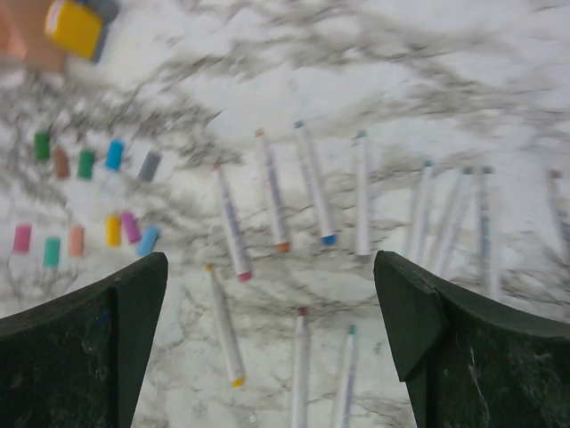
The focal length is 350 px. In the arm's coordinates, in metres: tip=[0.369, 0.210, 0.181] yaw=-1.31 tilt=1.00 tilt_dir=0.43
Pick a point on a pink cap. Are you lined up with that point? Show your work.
Pink cap: at (22, 235)
Where the gripper would land if it went straight down: (323, 254)
Offset right in the picture ≈ -0.331 m
Offset up in the picture ≈ 0.022 m
Picture right, in the arm's axes = (cos(yaw), sin(yaw)) = (cos(-1.31), sin(-1.31)) = (0.258, -0.966)
Picture up, in the arm's axes = (-sin(yaw), cos(yaw)) = (0.966, 0.258)
Move = offset right * picture right + offset up * picture up = -0.331 * (0.258, -0.966) + 0.022 * (0.966, 0.258) = (-0.064, 0.325) m
Goal = tip + move = (0.369, 0.210) + (-0.064, 0.325) = (0.305, 0.535) m
Distance to move = sqrt((-0.064)^2 + 0.325^2) = 0.331 m
Lined up (within 0.02 m)? 0.331 >= 0.02, so no
